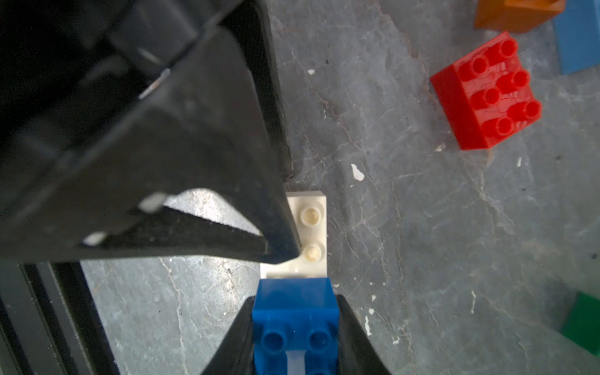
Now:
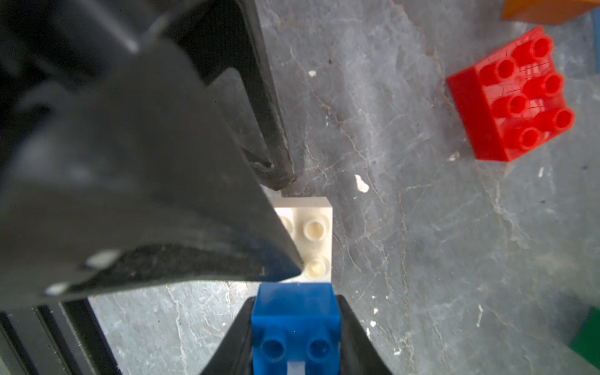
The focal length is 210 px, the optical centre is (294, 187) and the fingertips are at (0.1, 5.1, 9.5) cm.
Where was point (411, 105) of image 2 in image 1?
[400, 101]
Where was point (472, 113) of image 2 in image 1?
[454, 106]
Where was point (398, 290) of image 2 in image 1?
[395, 276]
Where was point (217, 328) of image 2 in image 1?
[218, 318]
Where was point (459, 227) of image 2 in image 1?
[449, 214]
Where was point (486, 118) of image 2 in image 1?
[466, 110]
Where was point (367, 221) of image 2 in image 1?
[364, 208]
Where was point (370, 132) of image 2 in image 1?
[364, 124]
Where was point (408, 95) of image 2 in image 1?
[397, 91]
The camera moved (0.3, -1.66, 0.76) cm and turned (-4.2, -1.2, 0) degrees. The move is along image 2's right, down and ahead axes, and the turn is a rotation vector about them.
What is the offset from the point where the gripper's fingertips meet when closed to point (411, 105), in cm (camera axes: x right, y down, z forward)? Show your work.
Same point in image 1: (400, 101)
Lens distortion: small
Corrected for the turn = (400, 101) rotated by (4.2, 1.2, 0) degrees = (409, 81)
Parallax in y = 81 - 105 = -24 px
Pixels from centre = 81 - 187 = -106 px
Depth = (focal length * move down - pixels from centre * move ahead) / parallax = (210 * (-1.66) - (-106) * 0.76) / (-24) = (-348.6 - (-80.56)) / (-24) = -268.04 / (-24) = 11.2 cm
Right of the camera: about 6.3 cm
Down from the camera: about -4.0 cm
From the fingertips = (right, down, depth) - fingertips = (6.3, -4.0, 11.2) - (0.1, 5.1, 9.5) = (6.2, -9.1, 1.7) cm
Is that point where the fingertips would close? no
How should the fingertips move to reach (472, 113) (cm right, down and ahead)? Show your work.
Same point in image 1: (454, 106)
Lens distortion: small
Corrected for the turn = (454, 106) rotated by (4.2, 1.2, 0) degrees = (466, 86)
Parallax in y = 86 - 113 = -27 px
Pixels from centre = 86 - 187 = -101 px
Depth = (focal length * move down - pixels from centre * move ahead) / parallax = (210 * (-1.66) - (-101) * 0.76) / (-27) = (-348.6 - (-76.76)) / (-27) = -271.84 / (-27) = 10.1 cm
Right of the camera: about 8.6 cm
Down from the camera: about -3.3 cm
From the fingertips = (right, down, depth) - fingertips = (8.6, -3.3, 10.1) - (0.1, 5.1, 9.5) = (8.5, -8.4, 0.6) cm
Is that point where the fingertips would close? no
